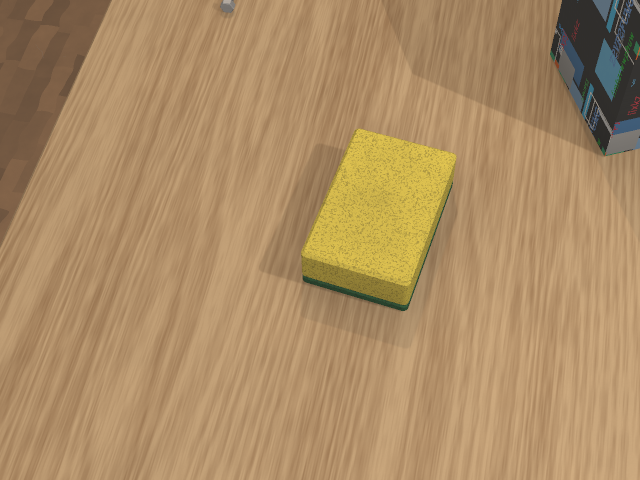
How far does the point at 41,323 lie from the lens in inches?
24.91

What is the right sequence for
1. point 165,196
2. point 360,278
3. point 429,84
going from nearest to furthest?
point 360,278 → point 165,196 → point 429,84

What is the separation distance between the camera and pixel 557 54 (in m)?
0.734

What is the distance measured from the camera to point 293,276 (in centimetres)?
64.8

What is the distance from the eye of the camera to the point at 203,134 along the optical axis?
2.339ft

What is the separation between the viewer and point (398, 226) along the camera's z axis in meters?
0.629

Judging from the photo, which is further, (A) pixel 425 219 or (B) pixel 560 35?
(B) pixel 560 35

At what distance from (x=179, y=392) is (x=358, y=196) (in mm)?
158

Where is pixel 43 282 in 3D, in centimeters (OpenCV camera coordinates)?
(-16.9, 2.6, 64.9)

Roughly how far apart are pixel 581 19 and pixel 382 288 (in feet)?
0.735

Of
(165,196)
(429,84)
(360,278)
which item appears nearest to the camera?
(360,278)

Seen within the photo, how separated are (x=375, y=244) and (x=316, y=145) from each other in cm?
11.2

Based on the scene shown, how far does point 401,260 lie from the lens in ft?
2.020

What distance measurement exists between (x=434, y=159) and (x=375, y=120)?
0.075 meters

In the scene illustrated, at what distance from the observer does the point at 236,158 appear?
0.701 meters

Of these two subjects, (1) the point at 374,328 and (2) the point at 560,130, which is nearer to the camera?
(1) the point at 374,328

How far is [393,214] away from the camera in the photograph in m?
0.634

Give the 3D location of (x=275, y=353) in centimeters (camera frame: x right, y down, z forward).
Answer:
(-2.6, 6.6, 61.8)

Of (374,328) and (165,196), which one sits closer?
(374,328)

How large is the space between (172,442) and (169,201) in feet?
0.547

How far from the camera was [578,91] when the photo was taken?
2.337 feet

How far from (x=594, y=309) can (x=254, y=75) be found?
284 mm

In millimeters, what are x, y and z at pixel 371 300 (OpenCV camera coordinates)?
(31, 36, 634)
